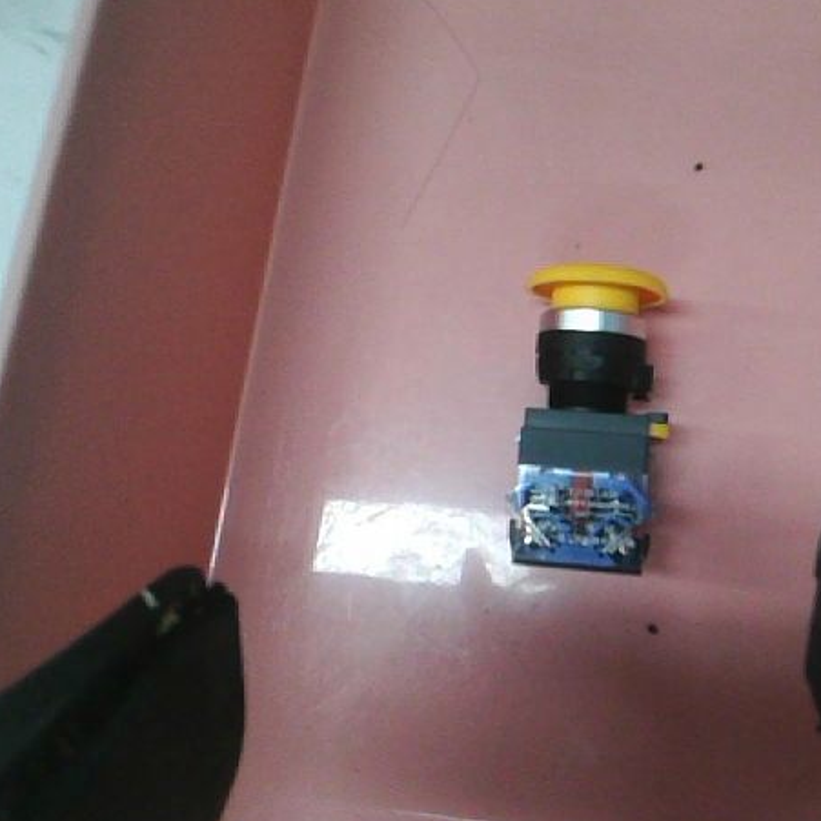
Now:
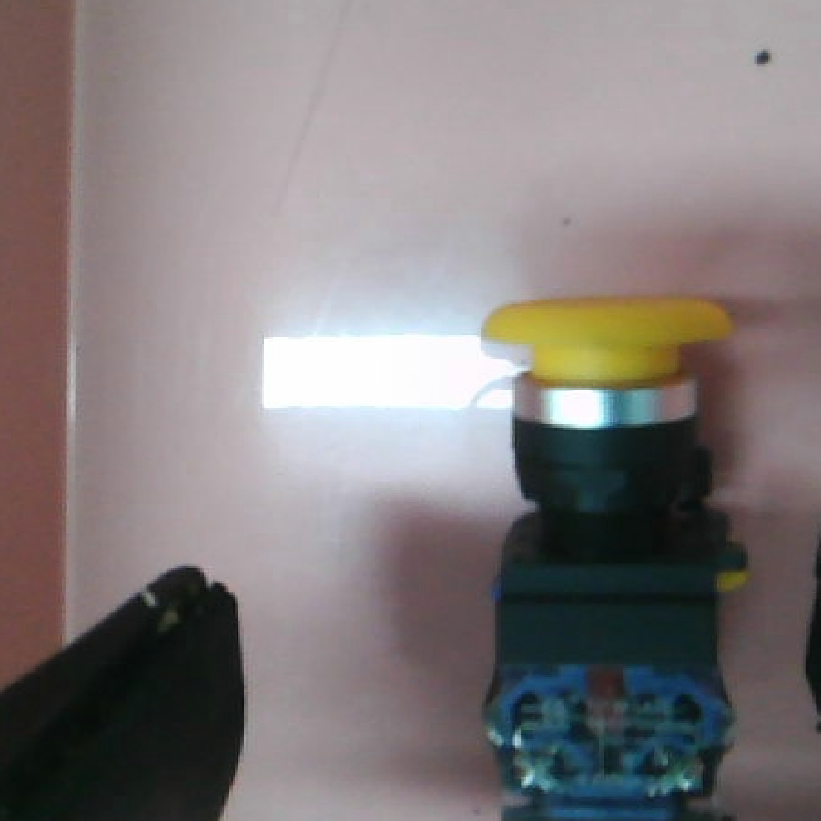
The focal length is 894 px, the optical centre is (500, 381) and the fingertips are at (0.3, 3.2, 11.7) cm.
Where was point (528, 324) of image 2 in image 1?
[553, 273]
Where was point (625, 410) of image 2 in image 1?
[606, 323]
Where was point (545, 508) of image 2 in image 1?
[553, 384]
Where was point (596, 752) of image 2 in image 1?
[572, 521]
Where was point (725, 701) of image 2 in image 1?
[650, 499]
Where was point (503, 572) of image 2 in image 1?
[525, 419]
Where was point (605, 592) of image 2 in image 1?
[584, 425]
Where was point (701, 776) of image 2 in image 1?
[634, 548]
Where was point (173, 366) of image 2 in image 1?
[327, 318]
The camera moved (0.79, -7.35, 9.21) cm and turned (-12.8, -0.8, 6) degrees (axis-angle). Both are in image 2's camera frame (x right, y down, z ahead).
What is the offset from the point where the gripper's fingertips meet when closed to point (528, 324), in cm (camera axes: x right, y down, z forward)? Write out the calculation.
Match in image 1: (553, 273)
Lens distortion: small
With the camera's turn undone = (553, 273) rotated by (12.8, 0.8, -6) degrees = (546, 55)
Parallax in y = 55 − 324 = -269 px
Pixels from centre = 55 − 381 = -326 px
Depth = (focal length × move down − pixels from centre × move ahead) / parallax = (894 × (-7.35) − (-326) × 9.21) / (-269) = (-6570.9 − (-3002.46)) / (-269) = -3568.44 / (-269) = 13.3 cm
Right of the camera = (x − centre x) × depth / focal length = (528 − 500) × 13.3 / 894 = 0.4 cm
Down from the camera = (y − centre y) × depth / focal length = (324 − 381) × 13.3 / 894 = -0.8 cm
From the fingertips = (right, down, depth) − fingertips = (0.4, -0.8, 13.3) − (0.3, 3.2, 11.7) = (0.1, -4.0, 1.6) cm
Is that point where the fingertips would close? no
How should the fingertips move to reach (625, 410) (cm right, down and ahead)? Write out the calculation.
Match in image 1: (606, 323)
Lens distortion: small
With the camera's turn undone = (606, 323) rotated by (12.8, 0.8, -6) degrees = (606, 104)
Parallax in y = 104 − 410 = -306 px
Pixels from centre = 104 − 381 = -277 px
Depth = (focal length × move down − pixels from centre × move ahead) / parallax = (894 × (-7.35) − (-277) × 9.21) / (-306) = (-6570.9 − (-2551.17)) / (-306) = -4019.73 / (-306) = 13.1 cm
Right of the camera = (x − centre x) × depth / focal length = (625 − 500) × 13.1 / 894 = 1.8 cm
Down from the camera = (y − centre y) × depth / focal length = (410 − 381) × 13.1 / 894 = 0.4 cm
From the fingertips = (right, down, depth) − fingertips = (1.8, 0.4, 13.1) − (0.3, 3.2, 11.7) = (1.5, -2.8, 1.4) cm
Is that point where the fingertips would close? no
